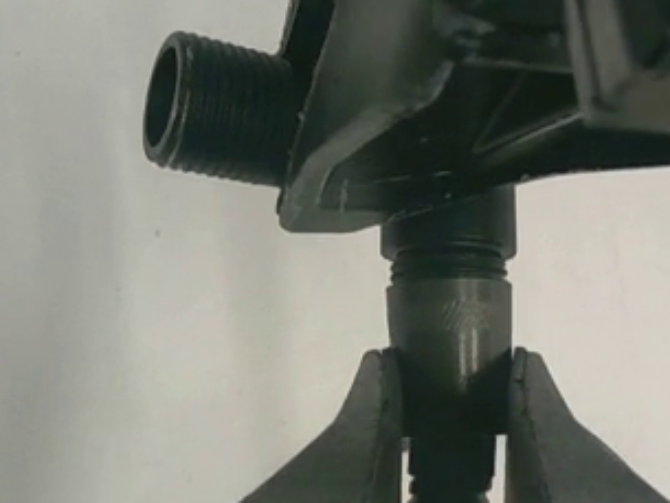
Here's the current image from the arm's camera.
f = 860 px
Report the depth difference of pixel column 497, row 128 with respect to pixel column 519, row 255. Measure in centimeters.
My estimate is -29.1 cm.

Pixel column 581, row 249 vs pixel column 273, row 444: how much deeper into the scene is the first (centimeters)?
Around 13.9 cm, I think.

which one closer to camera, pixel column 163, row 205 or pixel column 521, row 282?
Pixel column 163, row 205 is in front.

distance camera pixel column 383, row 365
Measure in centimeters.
Roughly 13.3 cm.

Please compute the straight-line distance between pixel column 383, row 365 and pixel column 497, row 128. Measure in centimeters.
approx 4.2 cm

